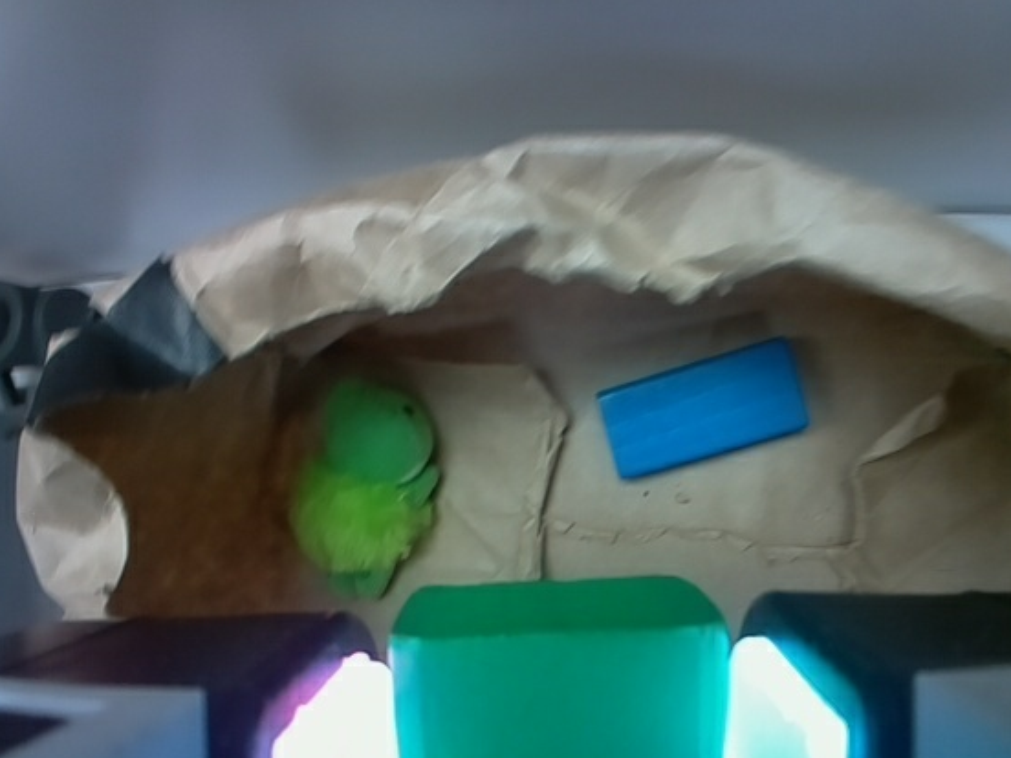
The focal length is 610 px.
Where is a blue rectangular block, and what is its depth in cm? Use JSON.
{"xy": [704, 407], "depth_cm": 19.3}
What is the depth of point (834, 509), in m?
0.20
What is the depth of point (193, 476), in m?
0.20
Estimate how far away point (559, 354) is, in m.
0.22
